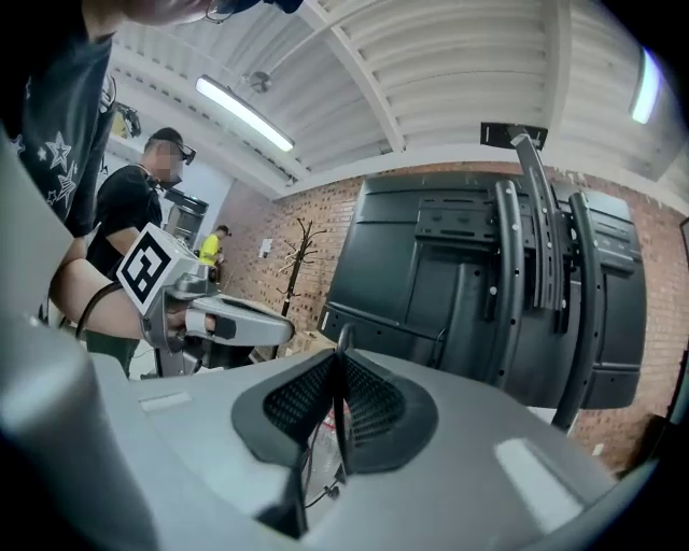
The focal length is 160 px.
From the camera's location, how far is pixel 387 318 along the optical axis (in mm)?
447

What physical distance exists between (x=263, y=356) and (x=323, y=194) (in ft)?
6.984

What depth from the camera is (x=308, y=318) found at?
1.523 m

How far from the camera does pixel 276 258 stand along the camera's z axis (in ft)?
6.917

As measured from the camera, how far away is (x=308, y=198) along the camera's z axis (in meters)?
2.065

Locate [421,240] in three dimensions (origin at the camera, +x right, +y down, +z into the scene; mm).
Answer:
(202, -85, 398)

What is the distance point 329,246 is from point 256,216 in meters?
2.175

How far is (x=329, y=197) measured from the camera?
1821 millimetres

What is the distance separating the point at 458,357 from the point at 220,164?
3.138 meters

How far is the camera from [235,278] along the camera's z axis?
276.9 centimetres

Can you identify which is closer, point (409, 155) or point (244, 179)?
point (409, 155)

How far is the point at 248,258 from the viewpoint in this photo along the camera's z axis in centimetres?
262.6

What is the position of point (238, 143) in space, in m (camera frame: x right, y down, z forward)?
(-1.488, -1.832, 1.711)

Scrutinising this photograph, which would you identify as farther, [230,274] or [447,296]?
[230,274]

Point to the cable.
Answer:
(345, 337)

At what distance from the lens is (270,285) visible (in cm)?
202.5

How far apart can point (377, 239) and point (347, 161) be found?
201.4cm

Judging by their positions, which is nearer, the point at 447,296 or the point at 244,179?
the point at 447,296
